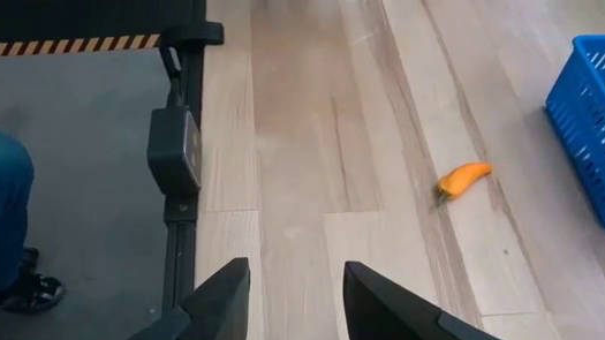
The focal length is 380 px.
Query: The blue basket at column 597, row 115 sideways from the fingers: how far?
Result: 22.5 cm to the right
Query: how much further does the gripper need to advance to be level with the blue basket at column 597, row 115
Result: ~17.5 cm
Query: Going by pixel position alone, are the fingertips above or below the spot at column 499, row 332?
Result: above
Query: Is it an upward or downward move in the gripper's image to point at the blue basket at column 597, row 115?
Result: up
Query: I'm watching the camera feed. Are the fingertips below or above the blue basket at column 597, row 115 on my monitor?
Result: below
